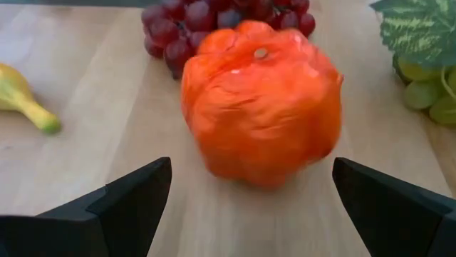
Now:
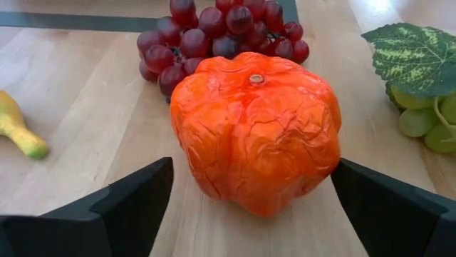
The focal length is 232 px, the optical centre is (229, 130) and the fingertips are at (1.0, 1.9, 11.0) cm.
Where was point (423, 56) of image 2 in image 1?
[432, 24]
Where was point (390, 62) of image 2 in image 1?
[397, 32]
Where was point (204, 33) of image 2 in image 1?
[209, 5]
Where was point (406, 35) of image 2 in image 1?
[416, 3]
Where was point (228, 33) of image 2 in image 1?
[233, 5]
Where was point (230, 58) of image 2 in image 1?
[235, 30]
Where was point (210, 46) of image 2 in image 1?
[215, 19]
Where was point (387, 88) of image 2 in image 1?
[394, 61]
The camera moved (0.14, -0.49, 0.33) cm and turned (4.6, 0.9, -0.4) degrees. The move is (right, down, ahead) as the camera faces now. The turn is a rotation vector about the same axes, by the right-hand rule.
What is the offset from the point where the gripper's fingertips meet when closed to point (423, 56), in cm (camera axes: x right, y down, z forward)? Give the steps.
In image 1: (432, 24)
Lens distortion: small
Without the rotation = (432, 24) rotated by (-4.6, -0.9, 0.4) degrees = (420, 48)
Disparity in y = 48 - 56 = -8 px, too small to triangulate
Estimated depth: about 11.7 cm
Right of the camera: about 10.0 cm
Down from the camera: about -3.8 cm
From the fingertips = (right, down, depth) - fingertips = (10.0, -3.8, 11.7) - (1.0, 1.9, 11.0) = (9.0, -5.7, 0.7) cm
Between the fingers? no
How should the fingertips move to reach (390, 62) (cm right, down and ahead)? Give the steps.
In image 1: (397, 32)
Lens distortion: small
Without the rotation = (397, 32) rotated by (-4.6, -0.9, 0.4) degrees = (387, 55)
Disparity in y = 55 - 62 = -7 px, too small to triangulate
Estimated depth: about 12.1 cm
Right of the camera = (x - centre x) * depth / focal length = (390 - 229) * 12.1 / 232 = 8.4 cm
Down from the camera = (y - centre y) * depth / focal length = (62 - 130) * 12.1 / 232 = -3.5 cm
From the fingertips = (right, down, depth) - fingertips = (8.4, -3.5, 12.1) - (1.0, 1.9, 11.0) = (7.4, -5.4, 1.1) cm
Between the fingers? no
